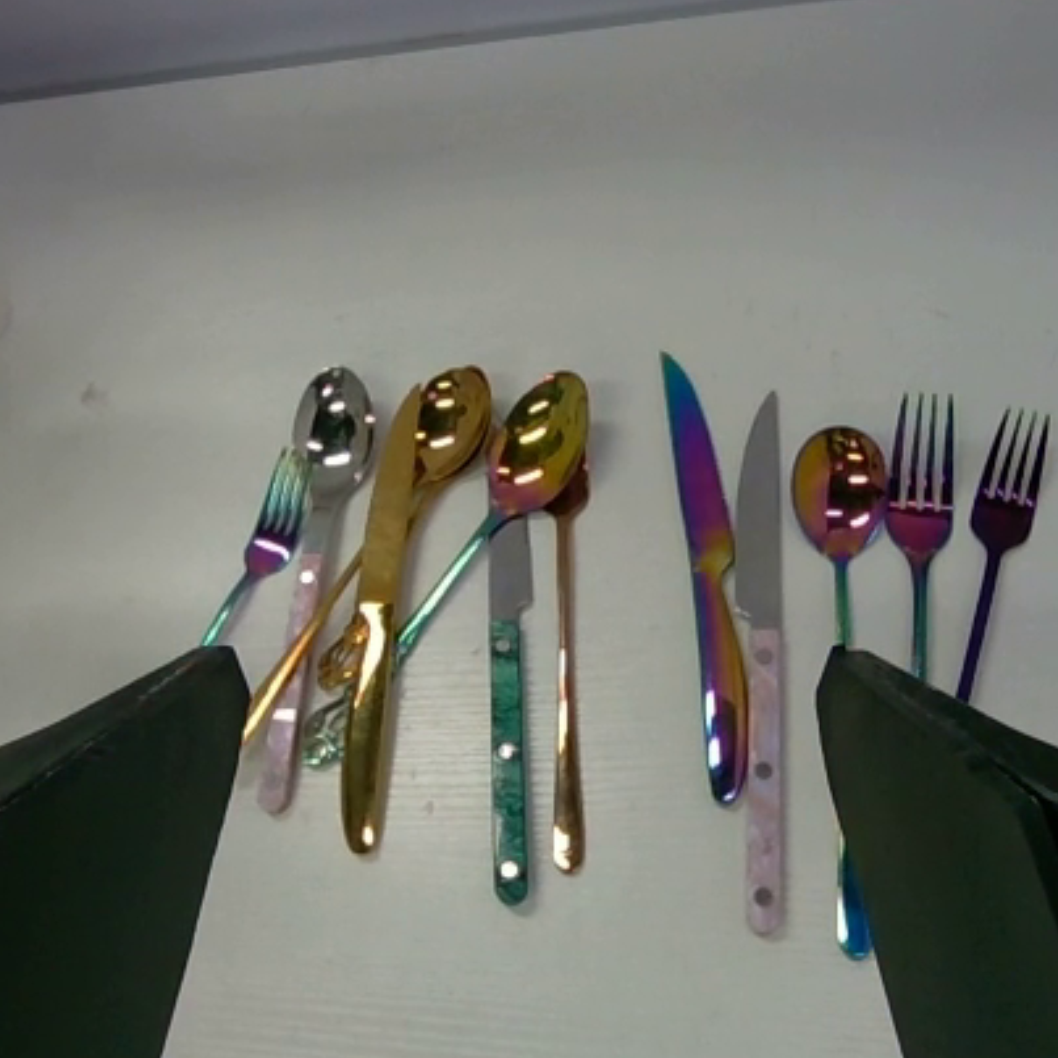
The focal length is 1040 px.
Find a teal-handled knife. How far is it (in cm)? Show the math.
Pixel: (513, 557)
Edge pixels: (510, 523), (510, 904)
Span in the image = 904 - 523 = 381 px
Physical span ~ 16.2 cm
Distance = focal length * physical span / span in the image = 1040 * 16.2 / 381 = 44.2 cm
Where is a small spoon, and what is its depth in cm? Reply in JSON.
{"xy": [838, 479], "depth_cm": 42.3}
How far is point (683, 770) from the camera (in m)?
0.398
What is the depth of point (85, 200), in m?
0.637
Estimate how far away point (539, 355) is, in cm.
51.0
